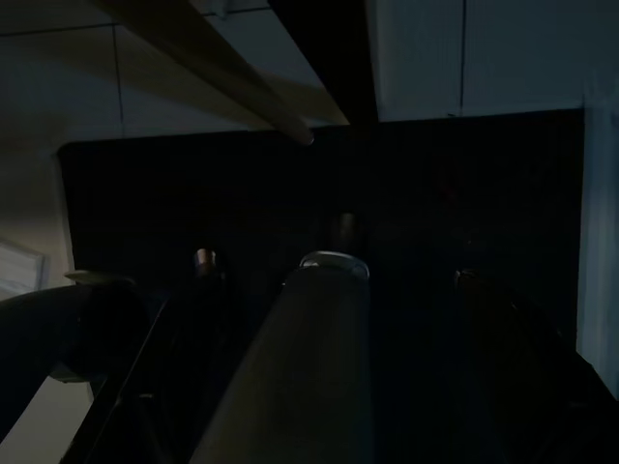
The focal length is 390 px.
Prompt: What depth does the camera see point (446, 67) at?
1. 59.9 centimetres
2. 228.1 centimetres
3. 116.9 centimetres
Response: 1. 59.9 centimetres

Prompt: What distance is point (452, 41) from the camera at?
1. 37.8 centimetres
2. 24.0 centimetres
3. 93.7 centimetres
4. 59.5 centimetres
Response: 4. 59.5 centimetres

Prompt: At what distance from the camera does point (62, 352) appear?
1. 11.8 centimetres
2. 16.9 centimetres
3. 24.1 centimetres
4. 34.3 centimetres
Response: 4. 34.3 centimetres

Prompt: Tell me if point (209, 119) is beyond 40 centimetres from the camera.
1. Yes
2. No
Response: 1. Yes

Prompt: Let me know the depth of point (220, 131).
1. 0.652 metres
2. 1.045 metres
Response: 1. 0.652 metres

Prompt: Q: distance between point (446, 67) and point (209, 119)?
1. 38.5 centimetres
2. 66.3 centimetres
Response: 1. 38.5 centimetres

